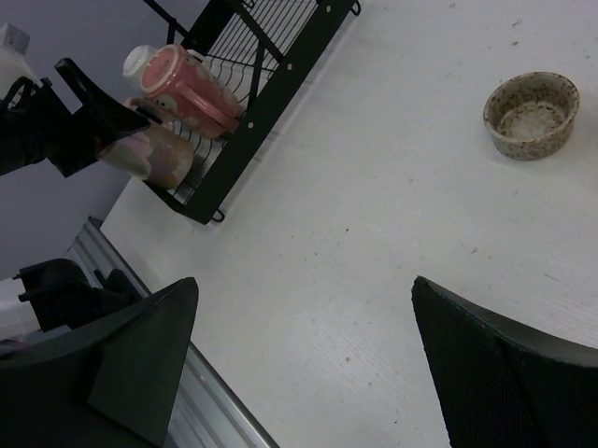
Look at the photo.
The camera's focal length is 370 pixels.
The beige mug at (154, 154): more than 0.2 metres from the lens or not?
Yes.

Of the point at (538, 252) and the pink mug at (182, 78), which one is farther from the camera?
The pink mug at (182, 78).

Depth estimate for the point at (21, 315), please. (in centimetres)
42.7 centimetres.

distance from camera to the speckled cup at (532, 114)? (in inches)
13.5 inches.

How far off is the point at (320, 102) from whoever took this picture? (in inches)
20.0 inches.

